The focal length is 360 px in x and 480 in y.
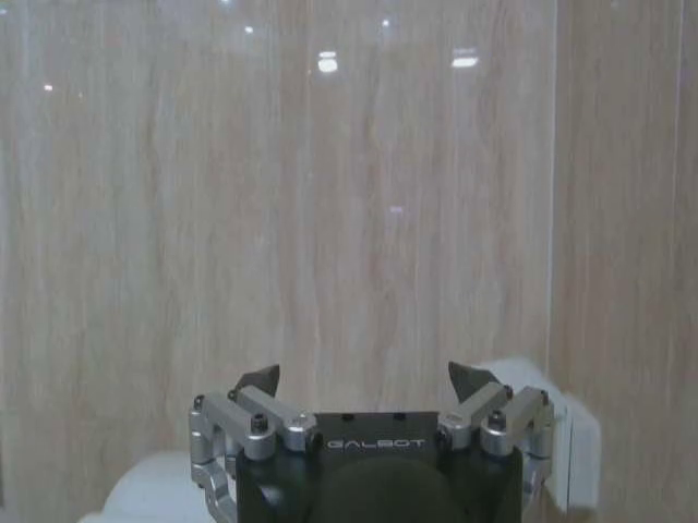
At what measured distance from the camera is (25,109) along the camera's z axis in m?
0.430

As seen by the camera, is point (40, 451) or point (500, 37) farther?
point (40, 451)

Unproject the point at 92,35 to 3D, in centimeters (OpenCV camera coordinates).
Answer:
(-32.3, -21.5, 42.7)

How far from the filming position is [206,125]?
433 mm

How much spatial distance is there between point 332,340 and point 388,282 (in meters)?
0.091

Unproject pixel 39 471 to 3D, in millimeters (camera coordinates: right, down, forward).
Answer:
(-419, 204, 462)

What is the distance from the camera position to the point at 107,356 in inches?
17.73

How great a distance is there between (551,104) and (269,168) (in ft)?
1.141

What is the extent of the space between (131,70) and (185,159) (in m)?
0.105

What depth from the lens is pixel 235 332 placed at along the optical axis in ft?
1.470

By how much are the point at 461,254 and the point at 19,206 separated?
1.835 ft

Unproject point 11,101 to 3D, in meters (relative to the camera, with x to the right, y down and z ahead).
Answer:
(-0.425, -0.154, 0.430)

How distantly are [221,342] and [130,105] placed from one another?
0.249 m

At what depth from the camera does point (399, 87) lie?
428mm

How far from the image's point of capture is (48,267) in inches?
17.40

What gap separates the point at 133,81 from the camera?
1.409 feet

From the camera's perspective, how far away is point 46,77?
42.9cm

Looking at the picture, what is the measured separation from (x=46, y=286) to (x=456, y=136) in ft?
1.766

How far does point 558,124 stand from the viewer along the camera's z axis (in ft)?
1.359
